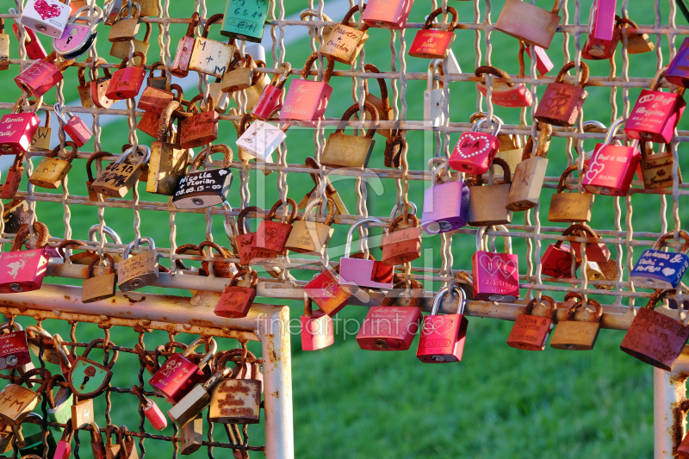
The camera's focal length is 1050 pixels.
Tell me the distance from the viewpoint to the pink padlock near x=611, y=166. about 81.0 centimetres
How far away does the red padlock near x=443, y=331 sit from the point where this was shot? about 85.4 centimetres
Are the camera and the purple padlock near x=444, y=207 separated by more than 60 centimetres? yes
I want to know how far the gold padlock near x=166, y=158 is from the camera. about 93.7 centimetres
Report the depth value at the spot at pixel x=389, y=228. about 88.2 centimetres
Is the heart-shaped padlock near x=475, y=150 more than 200 centimetres from where the picture was taken? no
What depth does the camera see the padlock near x=530, y=173 at? about 82.3 centimetres
How far does the spot at pixel x=681, y=298 lie from the point of view of this shot? about 82.3 centimetres
